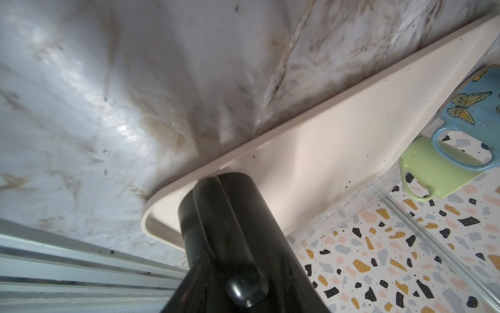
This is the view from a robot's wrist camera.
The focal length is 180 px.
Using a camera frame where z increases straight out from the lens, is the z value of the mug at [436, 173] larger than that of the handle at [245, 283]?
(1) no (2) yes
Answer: 2
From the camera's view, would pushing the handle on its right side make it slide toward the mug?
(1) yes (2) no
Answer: 2
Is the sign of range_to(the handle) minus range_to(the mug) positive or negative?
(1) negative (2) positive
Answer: 1
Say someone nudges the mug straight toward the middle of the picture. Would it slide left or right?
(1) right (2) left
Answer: 2
